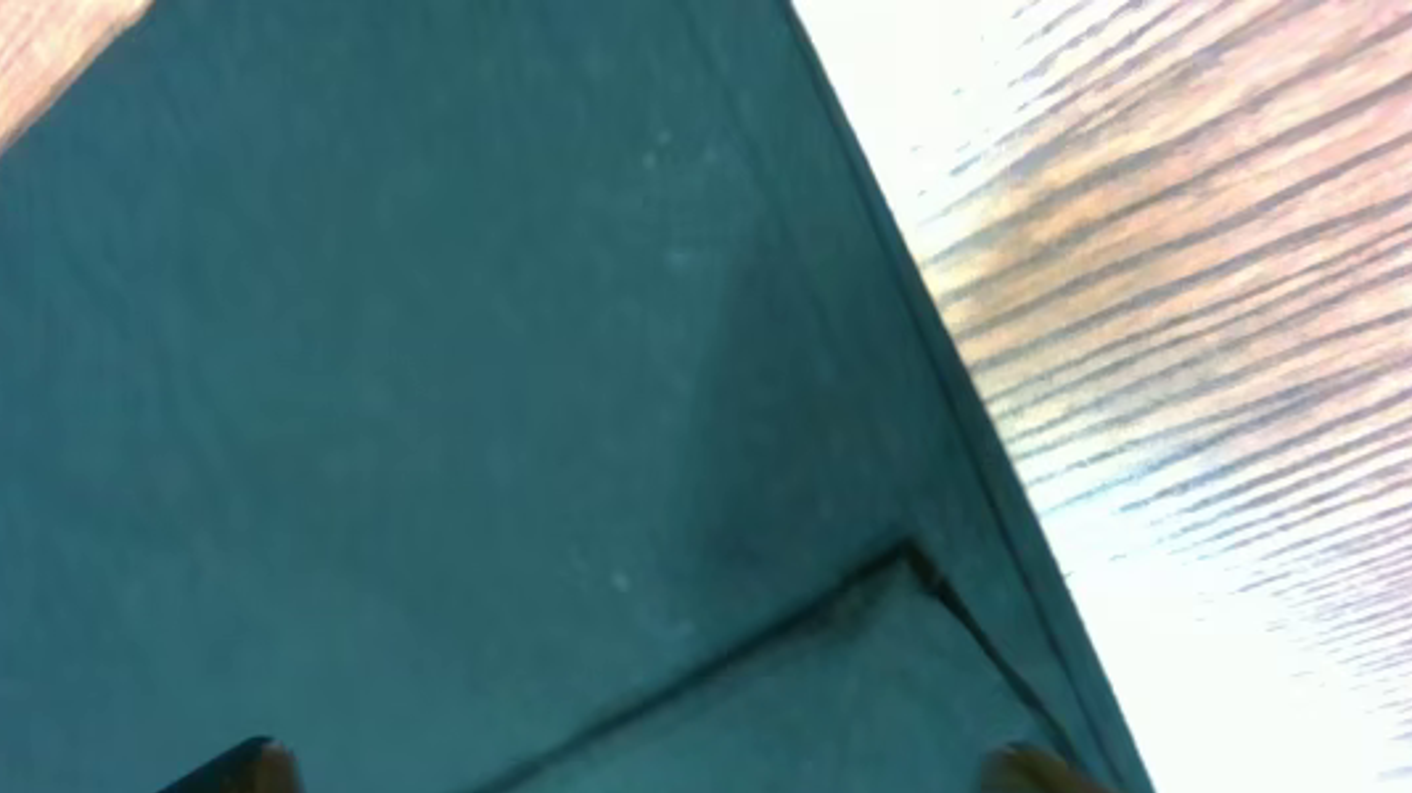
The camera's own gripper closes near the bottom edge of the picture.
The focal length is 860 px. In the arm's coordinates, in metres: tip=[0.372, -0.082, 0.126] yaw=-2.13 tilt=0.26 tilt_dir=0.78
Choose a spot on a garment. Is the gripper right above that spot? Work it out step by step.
Garment: at (397, 381)
Going straight down, the gripper lands at: (770, 425)
Gap right in the image ~ -0.104 m
Gap up in the image ~ 0.004 m
Image right, in the arm's axes = (cos(yaw), sin(yaw)) = (cos(-2.13), sin(-2.13)) = (-0.531, -0.848)
Image up, in the arm's axes = (-sin(yaw), cos(yaw)) = (0.848, -0.531)
Move = gap right * image right + gap up * image up = -0.104 * (-0.531, -0.848) + 0.004 * (0.848, -0.531) = (0.059, 0.086) m
Goal = tip + move = (0.372, -0.082) + (0.059, 0.086) = (0.431, 0.004) m
Distance to move = sqrt(0.059**2 + 0.086**2) = 0.104 m
Lined up (within 0.02 m)? 0.104 >= 0.02, so no
